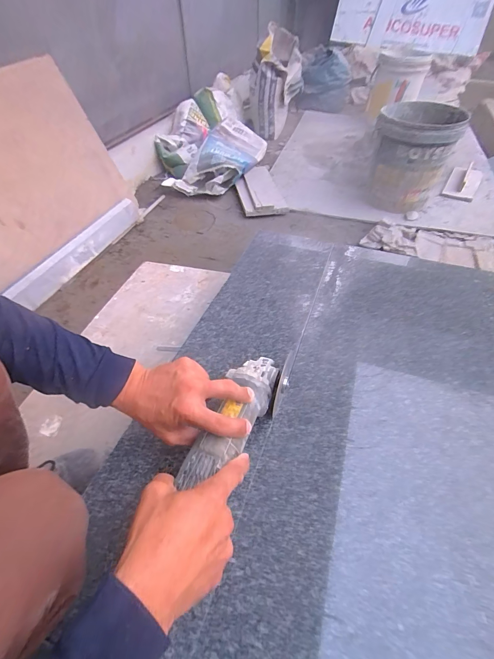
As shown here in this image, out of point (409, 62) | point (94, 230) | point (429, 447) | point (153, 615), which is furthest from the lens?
point (409, 62)

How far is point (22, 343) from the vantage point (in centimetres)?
33.5

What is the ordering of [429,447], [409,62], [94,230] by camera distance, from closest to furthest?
[429,447] < [94,230] < [409,62]

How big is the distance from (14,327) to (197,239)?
96.2 centimetres

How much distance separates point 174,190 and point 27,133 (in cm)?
59.8

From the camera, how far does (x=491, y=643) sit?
0.331m

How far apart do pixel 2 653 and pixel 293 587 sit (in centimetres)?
27.5

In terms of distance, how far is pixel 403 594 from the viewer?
1.172 feet

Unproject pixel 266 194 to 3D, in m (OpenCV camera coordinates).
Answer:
(0.087, -0.603, 1.406)

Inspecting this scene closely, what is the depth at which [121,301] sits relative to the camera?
38.25 inches

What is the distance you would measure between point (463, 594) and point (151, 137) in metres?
1.809

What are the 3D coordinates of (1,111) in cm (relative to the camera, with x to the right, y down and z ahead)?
(-69.8, -62.0, 89.5)

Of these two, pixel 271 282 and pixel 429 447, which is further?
pixel 271 282

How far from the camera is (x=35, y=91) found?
3.160ft

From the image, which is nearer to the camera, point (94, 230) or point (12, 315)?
point (12, 315)

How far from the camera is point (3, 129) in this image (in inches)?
35.53

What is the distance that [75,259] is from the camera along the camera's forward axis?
104.2 cm

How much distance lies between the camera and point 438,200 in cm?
136.4

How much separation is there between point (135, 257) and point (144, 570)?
3.405ft

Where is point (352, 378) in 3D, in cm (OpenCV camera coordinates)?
(18.5, 8.6, 55.1)

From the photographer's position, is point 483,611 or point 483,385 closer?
point 483,611

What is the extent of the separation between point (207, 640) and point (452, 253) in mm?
1263

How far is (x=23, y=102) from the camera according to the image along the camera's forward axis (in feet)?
3.094
